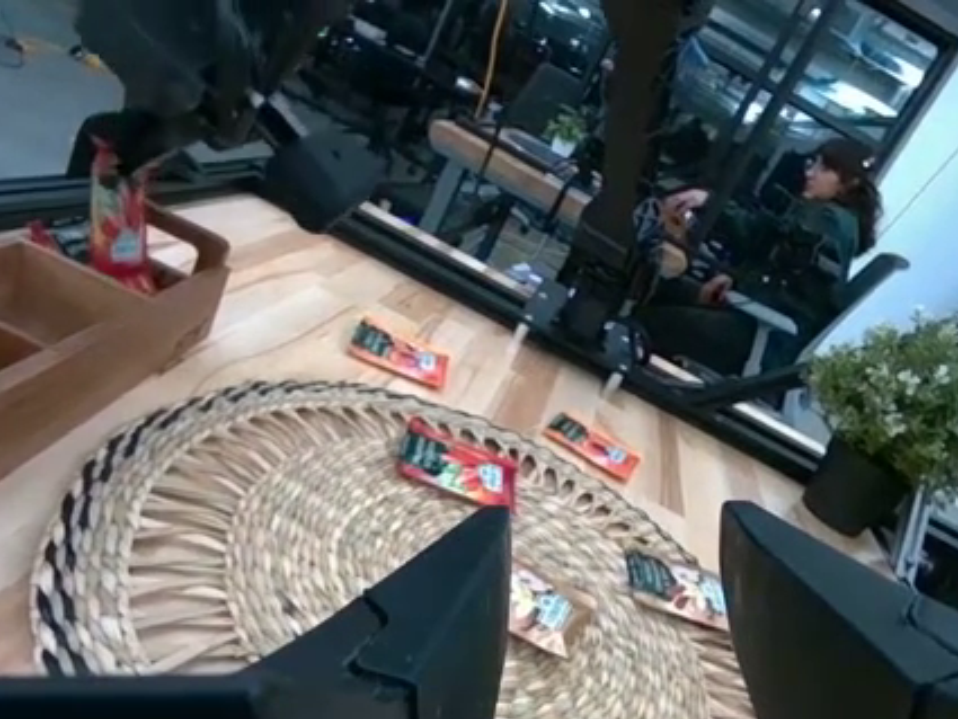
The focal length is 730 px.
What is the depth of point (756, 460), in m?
0.745
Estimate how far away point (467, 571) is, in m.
0.082
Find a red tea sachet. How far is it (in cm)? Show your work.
Position in the image: (447, 463)
Edge pixels: (401, 442), (513, 490)
Apparent size = sqrt((513 - 401)^2 + (490 - 442)^2) = 122 px
Physical size ≈ 7.5 cm
Depth = focal length * physical size / apparent size = 730 * 7.5 / 122 = 44.9 cm
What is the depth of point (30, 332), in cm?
35.4
